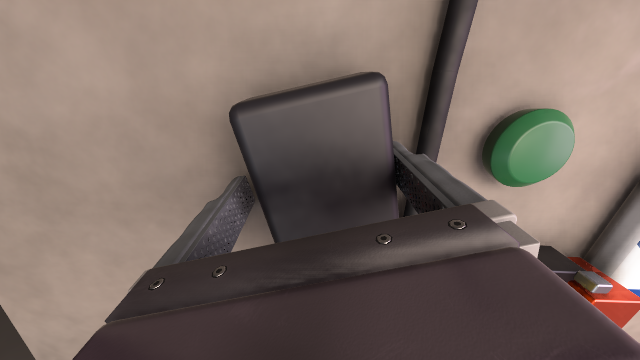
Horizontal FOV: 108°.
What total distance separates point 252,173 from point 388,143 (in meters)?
0.081

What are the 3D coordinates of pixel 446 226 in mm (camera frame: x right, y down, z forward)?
(36, 13, 66)

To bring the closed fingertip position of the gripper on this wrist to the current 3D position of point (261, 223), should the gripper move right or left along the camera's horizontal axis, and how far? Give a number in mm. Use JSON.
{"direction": "left", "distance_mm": 48}

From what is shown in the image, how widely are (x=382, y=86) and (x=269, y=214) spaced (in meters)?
0.100

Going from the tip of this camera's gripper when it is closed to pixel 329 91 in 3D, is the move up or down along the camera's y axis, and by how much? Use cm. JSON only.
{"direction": "up", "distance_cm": 4.1}

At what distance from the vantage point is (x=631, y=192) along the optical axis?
0.681 ft

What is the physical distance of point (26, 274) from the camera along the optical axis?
214 millimetres

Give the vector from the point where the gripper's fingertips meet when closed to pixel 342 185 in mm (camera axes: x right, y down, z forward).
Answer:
(17, 9, -42)

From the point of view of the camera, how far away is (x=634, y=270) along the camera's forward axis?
20.4cm

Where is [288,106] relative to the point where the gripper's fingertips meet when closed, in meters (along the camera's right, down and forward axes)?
(-0.014, -0.033, -0.063)

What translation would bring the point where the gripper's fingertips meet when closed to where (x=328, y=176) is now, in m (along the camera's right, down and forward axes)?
(0.008, 0.003, -0.045)

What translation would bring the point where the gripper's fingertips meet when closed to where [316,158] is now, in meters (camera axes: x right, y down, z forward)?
(0.001, -0.007, -0.050)

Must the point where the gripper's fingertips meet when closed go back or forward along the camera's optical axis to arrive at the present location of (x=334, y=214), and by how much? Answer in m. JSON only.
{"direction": "back", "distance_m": 0.034}

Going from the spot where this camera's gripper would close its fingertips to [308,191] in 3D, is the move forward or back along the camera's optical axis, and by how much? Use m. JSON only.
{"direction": "back", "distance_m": 0.042}

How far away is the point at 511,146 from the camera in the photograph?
0.162 meters

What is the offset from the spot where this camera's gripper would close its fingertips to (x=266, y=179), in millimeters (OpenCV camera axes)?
(-29, 5, -47)

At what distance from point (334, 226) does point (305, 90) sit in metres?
0.086

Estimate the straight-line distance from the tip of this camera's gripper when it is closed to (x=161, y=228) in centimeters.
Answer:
14.3

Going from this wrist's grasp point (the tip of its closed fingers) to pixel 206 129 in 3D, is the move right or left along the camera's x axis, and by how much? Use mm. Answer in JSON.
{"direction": "left", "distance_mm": 79}

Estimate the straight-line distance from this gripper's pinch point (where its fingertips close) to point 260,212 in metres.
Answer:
0.060
